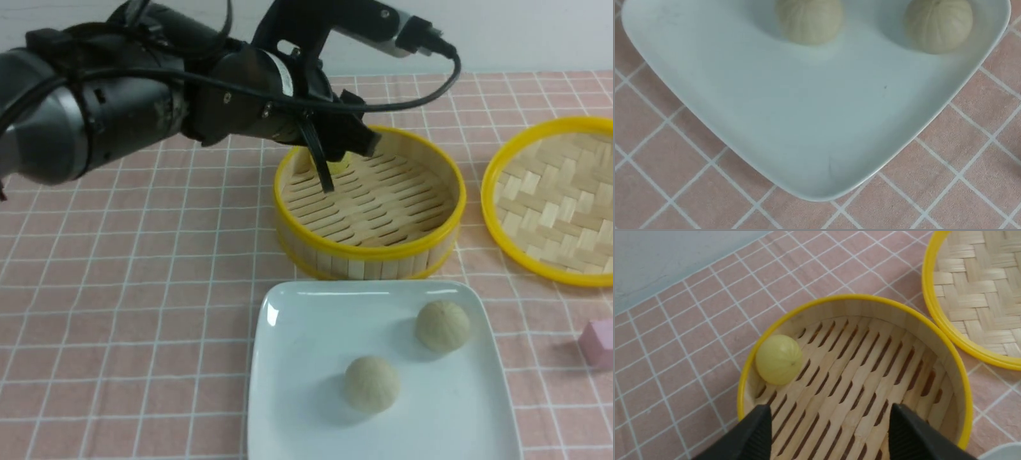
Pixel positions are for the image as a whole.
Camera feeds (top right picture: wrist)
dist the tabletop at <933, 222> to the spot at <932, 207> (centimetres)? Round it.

around 1 cm

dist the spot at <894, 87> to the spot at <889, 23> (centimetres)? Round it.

around 6 cm

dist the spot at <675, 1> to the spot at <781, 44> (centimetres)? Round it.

around 9 cm

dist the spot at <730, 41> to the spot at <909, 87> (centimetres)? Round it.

around 15 cm

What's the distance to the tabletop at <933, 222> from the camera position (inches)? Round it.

around 15 in

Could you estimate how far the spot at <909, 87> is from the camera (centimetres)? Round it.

around 41 cm

